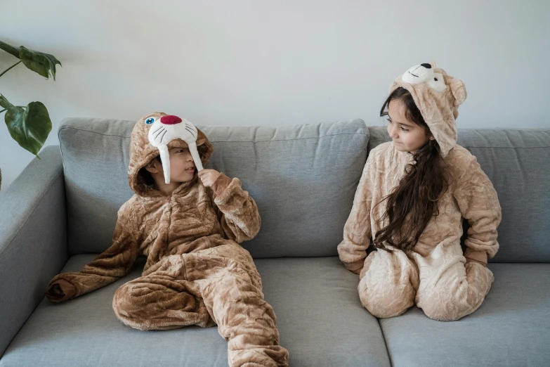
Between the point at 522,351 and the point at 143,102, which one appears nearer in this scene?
the point at 522,351

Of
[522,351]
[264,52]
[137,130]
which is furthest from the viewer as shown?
[264,52]

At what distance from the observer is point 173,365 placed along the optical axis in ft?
4.64

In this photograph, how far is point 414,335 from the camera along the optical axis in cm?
154

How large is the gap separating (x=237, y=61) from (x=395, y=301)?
112 cm

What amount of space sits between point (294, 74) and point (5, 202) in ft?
3.86

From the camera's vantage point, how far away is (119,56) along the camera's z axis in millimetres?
2082

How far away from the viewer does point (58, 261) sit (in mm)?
1880

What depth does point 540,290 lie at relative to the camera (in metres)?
1.74

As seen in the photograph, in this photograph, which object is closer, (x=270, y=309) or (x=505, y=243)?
(x=270, y=309)

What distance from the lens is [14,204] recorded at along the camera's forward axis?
1.71 meters

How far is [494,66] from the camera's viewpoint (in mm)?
2127

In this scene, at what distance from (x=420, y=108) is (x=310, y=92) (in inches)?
26.6

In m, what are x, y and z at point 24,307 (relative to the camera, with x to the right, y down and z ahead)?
(-0.78, 0.39, 1.61)

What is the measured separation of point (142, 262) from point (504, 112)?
5.31ft

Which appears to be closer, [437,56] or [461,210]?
[461,210]

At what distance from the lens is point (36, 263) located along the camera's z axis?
1.69m

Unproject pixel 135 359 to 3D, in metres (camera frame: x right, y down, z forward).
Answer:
(-0.39, 0.49, 1.44)

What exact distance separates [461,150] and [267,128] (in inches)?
27.9

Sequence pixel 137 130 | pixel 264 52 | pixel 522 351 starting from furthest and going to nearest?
pixel 264 52
pixel 137 130
pixel 522 351

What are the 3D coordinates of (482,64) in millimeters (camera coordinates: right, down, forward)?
(853, -490, 2123)

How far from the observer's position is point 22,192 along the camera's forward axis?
1775 mm

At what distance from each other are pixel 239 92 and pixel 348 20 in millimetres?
525
